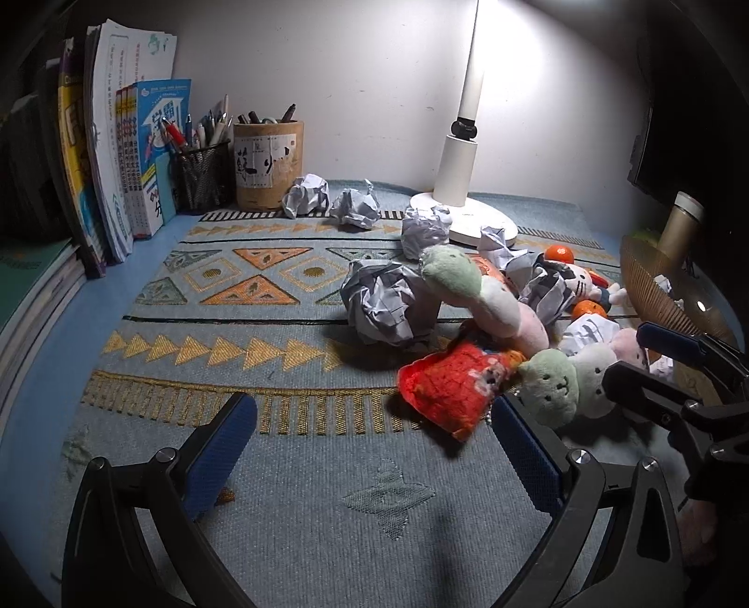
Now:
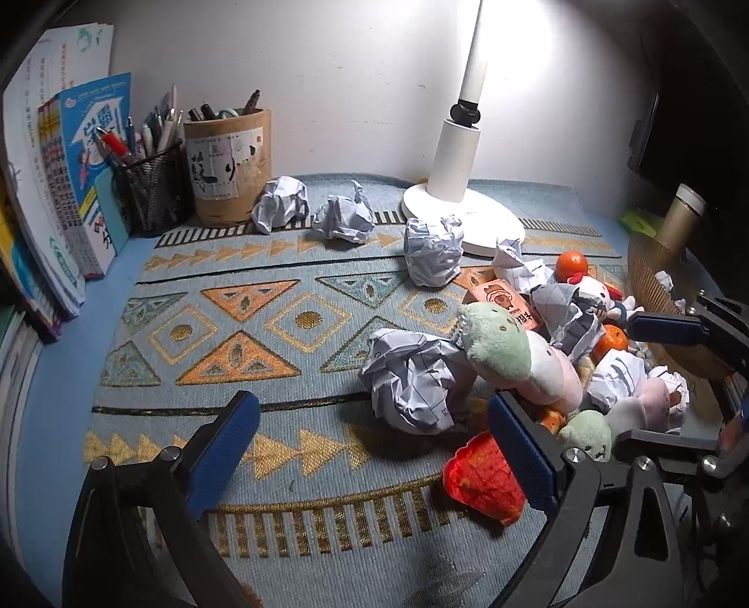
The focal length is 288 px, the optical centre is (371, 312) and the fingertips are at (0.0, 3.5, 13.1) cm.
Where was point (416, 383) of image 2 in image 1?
[382, 296]
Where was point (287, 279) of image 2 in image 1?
[303, 247]
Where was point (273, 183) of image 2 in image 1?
[301, 178]
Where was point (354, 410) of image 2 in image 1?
[336, 330]
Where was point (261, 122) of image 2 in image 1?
[296, 130]
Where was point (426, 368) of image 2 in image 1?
[391, 285]
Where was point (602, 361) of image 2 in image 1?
[574, 322]
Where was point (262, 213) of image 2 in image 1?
[290, 201]
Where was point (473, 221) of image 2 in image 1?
[470, 221]
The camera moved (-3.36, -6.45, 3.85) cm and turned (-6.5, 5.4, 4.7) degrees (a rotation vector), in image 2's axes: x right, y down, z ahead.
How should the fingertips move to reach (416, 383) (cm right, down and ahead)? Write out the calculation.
Same point in image 1: (382, 296)
Lens distortion: small
With the camera's turn undone = (382, 296) rotated by (6.5, -5.4, -4.7) degrees = (352, 263)
Shift in y = 263 - 383 = -120 px
Pixels from centre = 263 - 312 = -49 px
Depth = (focal length * move down - pixels from centre * move ahead) / shift = (288 * (-6.45) - (-49) * 3.85) / (-120) = (-1857.6 - (-188.65)) / (-120) = -1668.95 / (-120) = 13.9 cm
Right of the camera ≈ 2.2 cm
Down from the camera ≈ 3.6 cm
From the fingertips = (right, down, depth) - fingertips = (2.2, 3.6, 13.9) - (0.0, 3.5, 13.1) = (2.2, 0.1, 0.8) cm
Is that point where the fingertips would close? maybe
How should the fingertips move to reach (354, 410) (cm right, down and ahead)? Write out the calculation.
Same point in image 1: (336, 330)
Lens distortion: small
With the camera's turn undone = (336, 330) rotated by (6.5, -5.4, -4.7) degrees = (308, 301)
Shift in y = 301 - 410 = -109 px
Pixels from centre = 301 - 312 = -11 px
Depth = (focal length * move down - pixels from centre * move ahead) / shift = (288 * (-6.45) - (-11) * 3.85) / (-109) = (-1857.6 - (-42.35)) / (-109) = -1815.25 / (-109) = 16.7 cm
Right of the camera ≈ -1.0 cm
Down from the camera ≈ 6.0 cm
From the fingertips = (right, down, depth) - fingertips = (-1.0, 6.0, 16.7) - (0.0, 3.5, 13.1) = (-1.0, 2.5, 3.6) cm
Is that point where the fingertips would close? no
